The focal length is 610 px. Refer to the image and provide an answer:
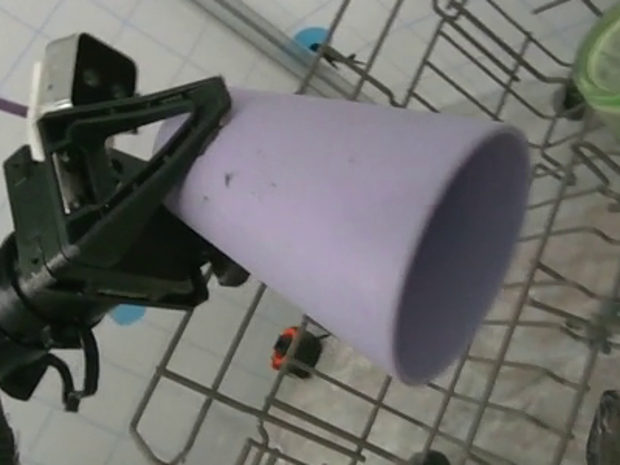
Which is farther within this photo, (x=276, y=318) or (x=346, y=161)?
(x=276, y=318)

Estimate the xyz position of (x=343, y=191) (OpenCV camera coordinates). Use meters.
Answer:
(0.009, -0.012, 0.174)

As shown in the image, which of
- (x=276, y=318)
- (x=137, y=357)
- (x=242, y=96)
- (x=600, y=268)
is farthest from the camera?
(x=276, y=318)

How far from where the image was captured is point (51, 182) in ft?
0.739

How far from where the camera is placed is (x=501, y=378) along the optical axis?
0.462 m

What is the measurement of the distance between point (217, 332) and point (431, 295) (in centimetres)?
60.5

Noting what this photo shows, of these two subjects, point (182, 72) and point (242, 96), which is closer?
point (242, 96)

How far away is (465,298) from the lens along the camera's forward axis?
220 mm

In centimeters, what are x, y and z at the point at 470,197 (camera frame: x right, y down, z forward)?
(5.7, -1.2, 21.7)

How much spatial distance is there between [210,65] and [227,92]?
1.968 feet

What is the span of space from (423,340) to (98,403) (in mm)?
621

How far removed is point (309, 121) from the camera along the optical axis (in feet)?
0.651

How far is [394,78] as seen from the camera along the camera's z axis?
78.2 centimetres

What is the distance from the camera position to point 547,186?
51.6 cm

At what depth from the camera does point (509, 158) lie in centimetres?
19.8

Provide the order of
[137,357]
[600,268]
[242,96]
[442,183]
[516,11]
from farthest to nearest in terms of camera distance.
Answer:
1. [137,357]
2. [516,11]
3. [600,268]
4. [242,96]
5. [442,183]

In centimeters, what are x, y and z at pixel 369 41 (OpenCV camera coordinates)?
(7.2, -23.3, 73.1)

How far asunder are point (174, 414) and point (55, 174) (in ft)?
1.973

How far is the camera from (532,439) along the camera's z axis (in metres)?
0.415

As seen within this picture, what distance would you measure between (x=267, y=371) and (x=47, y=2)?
21.28 inches

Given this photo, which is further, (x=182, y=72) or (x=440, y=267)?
(x=182, y=72)

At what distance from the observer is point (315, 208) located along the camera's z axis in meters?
0.179

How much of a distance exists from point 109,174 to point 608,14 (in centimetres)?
22.8
